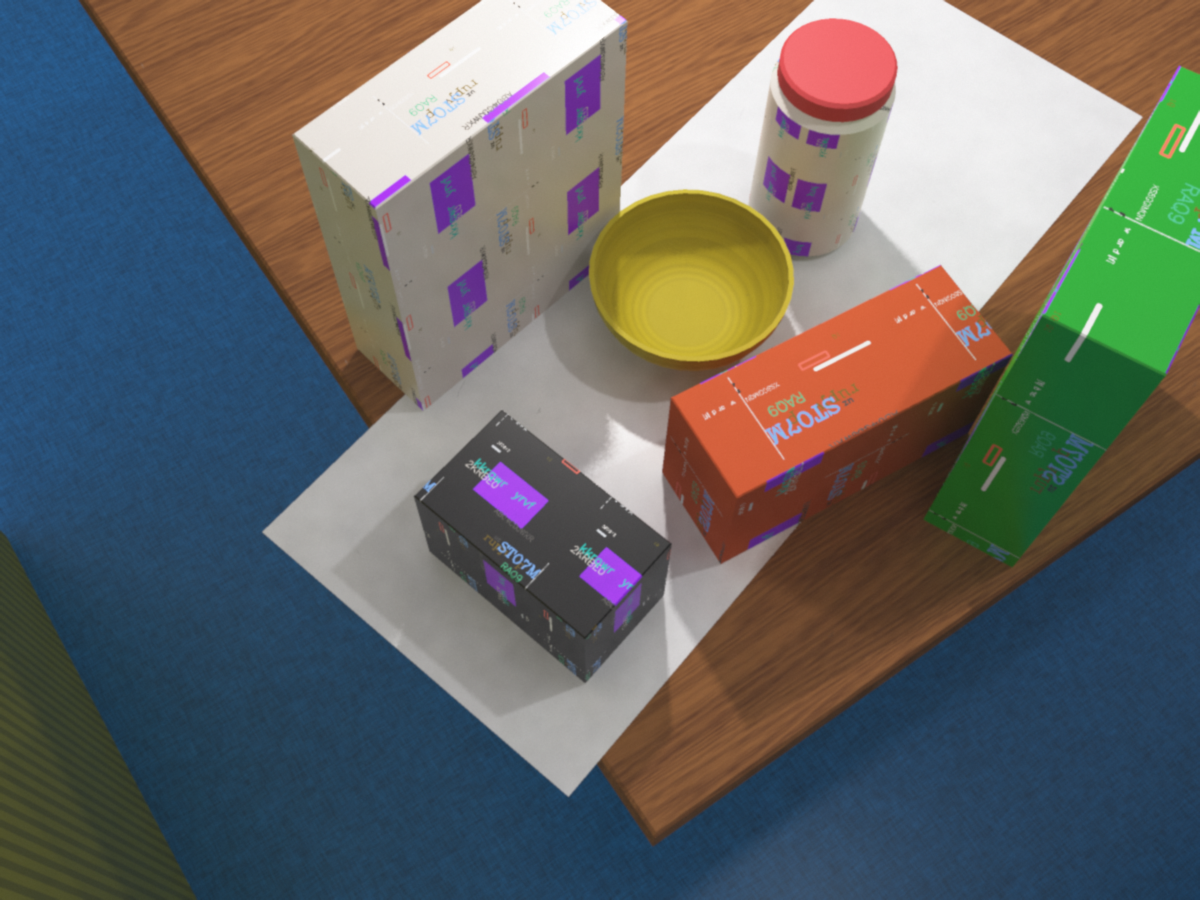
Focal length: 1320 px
Prompt: i need the depth for the box near x=470, y=183
(in centimetres) No need to be exact.
Response: roughly 66 centimeters

Prompt: Where along the depth axis is the spot at pixel x=1061, y=475, counting from the camera, in centimetres? No need to be exact.
Response: roughly 65 centimeters

Prompt: What is the distance between the camera and the bowl near x=690, y=279, in centimetres? No need to be exact.
Response: roughly 83 centimeters

Prompt: Please tell me the depth of the spot at pixel x=149, y=590 as seen from the camera. (in centimetres) No need to be exact.
Response: roughly 171 centimeters

Prompt: How far away from the viewer does the spot at pixel x=887, y=134 sit, in centimetres? No need to be exact.
Response: roughly 89 centimeters

Prompt: Estimate the camera's range to the spot at pixel x=31, y=625. (in centimetres) No need to be exact.
Response: roughly 155 centimeters

Prompt: Which would the camera see as farther away: the spot at pixel x=200, y=894 or the spot at pixel x=776, y=457?
Response: the spot at pixel x=200, y=894

Prompt: Guess how far the spot at pixel x=417, y=363 is from the lens. (in centimetres) No need to be exact.
Response: roughly 75 centimeters

